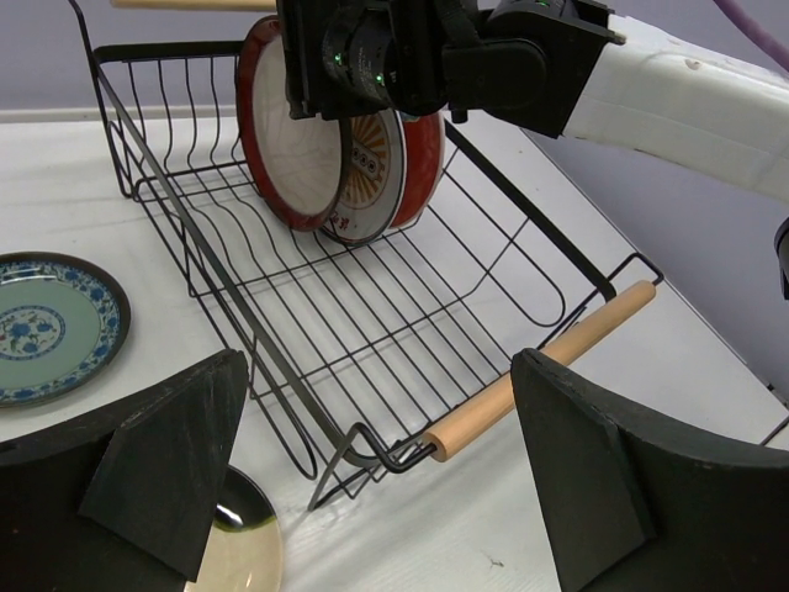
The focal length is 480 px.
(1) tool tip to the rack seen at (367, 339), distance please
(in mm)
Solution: 356 millimetres.
